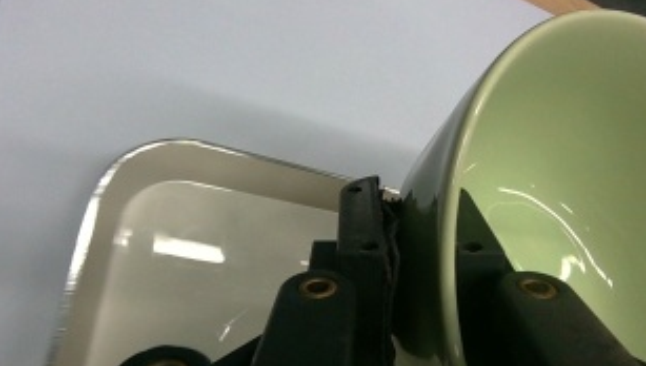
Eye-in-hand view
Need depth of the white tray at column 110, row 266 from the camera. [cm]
15.7 cm
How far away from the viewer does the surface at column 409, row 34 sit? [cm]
28.6 cm
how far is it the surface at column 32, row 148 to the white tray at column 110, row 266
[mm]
51 mm
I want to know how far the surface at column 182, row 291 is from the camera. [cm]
16.2 cm
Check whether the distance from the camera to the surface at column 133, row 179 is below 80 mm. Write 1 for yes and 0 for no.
0
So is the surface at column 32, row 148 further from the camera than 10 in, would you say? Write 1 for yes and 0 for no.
0
